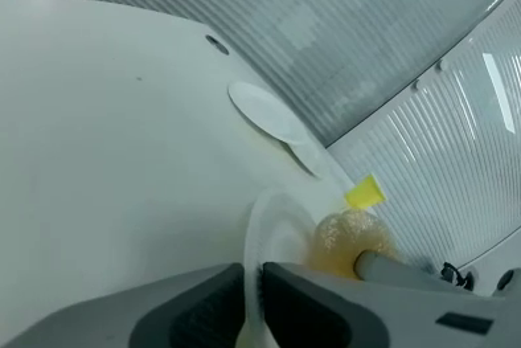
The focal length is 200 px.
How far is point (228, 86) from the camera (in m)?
0.295
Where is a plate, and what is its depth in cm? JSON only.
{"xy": [261, 106], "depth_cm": 34.2}
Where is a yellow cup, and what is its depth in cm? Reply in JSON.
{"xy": [366, 193], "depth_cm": 37.0}
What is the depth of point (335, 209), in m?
0.323
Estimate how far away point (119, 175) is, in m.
0.106
